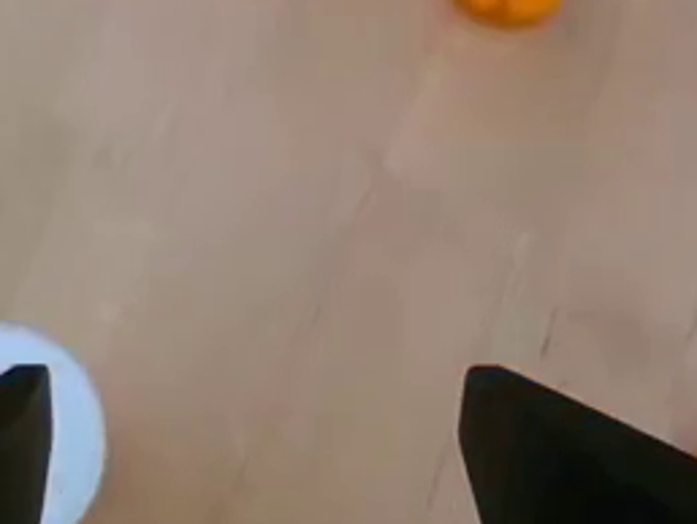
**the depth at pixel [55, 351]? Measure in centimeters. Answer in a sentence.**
It's roughly 16.6 centimeters from the lens.

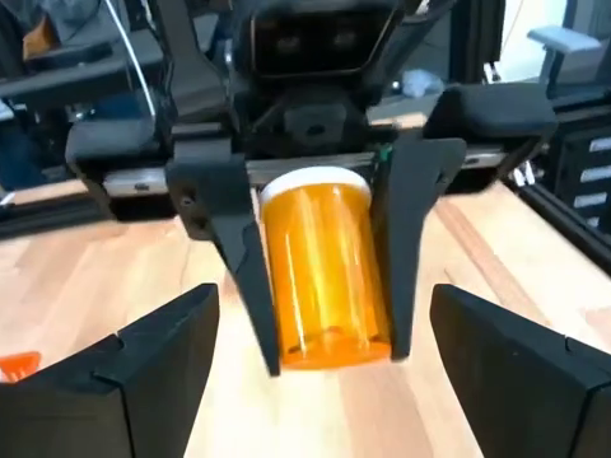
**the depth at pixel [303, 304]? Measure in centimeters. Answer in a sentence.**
It's roughly 14.8 centimeters from the lens.

